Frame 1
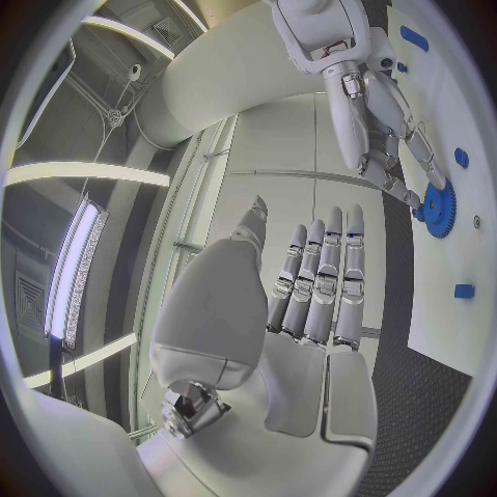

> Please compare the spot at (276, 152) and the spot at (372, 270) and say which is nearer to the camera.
The spot at (372, 270)
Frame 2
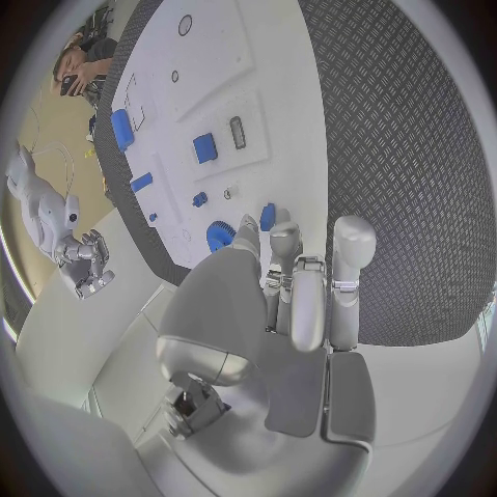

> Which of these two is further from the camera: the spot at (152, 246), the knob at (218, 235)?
The spot at (152, 246)
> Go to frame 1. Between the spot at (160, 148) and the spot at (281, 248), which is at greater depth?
The spot at (160, 148)
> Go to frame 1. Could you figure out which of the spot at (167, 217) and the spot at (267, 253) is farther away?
The spot at (167, 217)
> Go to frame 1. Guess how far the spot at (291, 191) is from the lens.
Approximately 0.934 meters
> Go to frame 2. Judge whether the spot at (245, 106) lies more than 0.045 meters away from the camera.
Yep
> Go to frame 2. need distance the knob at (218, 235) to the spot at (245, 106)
Approximately 0.135 meters
